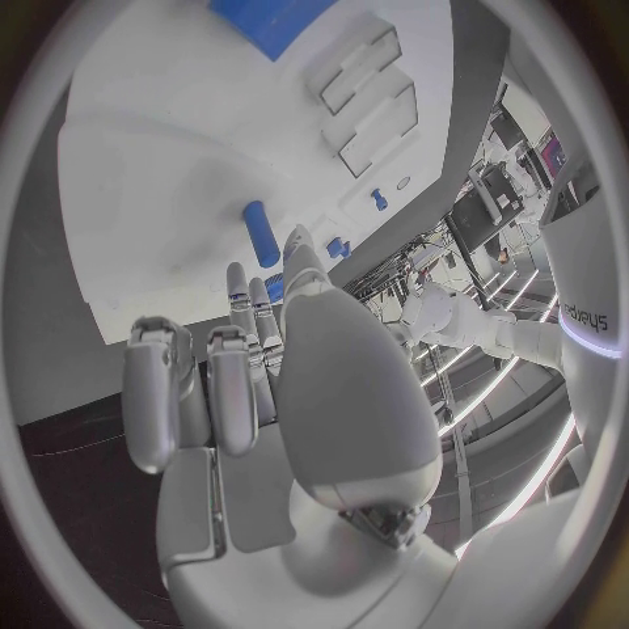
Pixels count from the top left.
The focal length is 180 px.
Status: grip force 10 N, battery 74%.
Query: how far apart the point at [269, 122] and the peg located at [258, 235]
Measure in inches. Round it.
Result: 2
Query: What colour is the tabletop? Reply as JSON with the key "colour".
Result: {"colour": "white"}
Query: Of the point at [157, 288] and the point at [258, 160], which is a longer way from the camera?
Result: point at [157, 288]
Query: I'm trying to figure out if the peg located at [258, 235] or the point at [328, 256] is closer to the camera. Which?
Result: peg located at [258, 235]
Query: Can you estimate how far the point at [258, 160] is from the point at [328, 256]? Measure in inches. Round it.
Result: 8
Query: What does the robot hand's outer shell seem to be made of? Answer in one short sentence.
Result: It seems to be made of smooth, hard plastic or painted metal.
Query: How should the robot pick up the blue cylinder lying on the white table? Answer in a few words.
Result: Grip gently around its middle.
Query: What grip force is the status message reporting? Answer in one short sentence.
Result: The reported grip force is 10 N.
